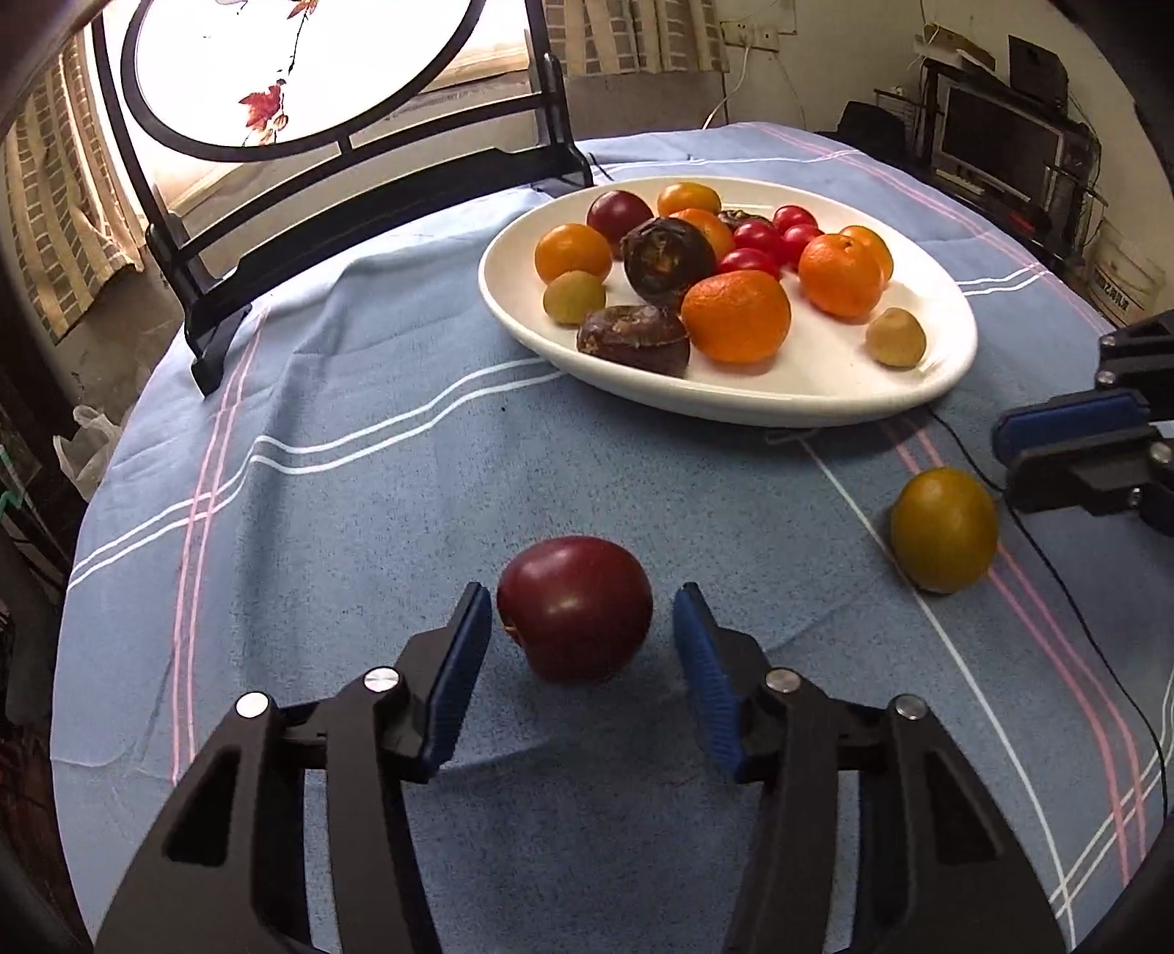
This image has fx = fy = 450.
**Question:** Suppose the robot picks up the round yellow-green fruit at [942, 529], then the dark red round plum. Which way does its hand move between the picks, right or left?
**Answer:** left

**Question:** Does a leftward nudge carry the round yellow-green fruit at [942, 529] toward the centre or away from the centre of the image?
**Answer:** toward the centre

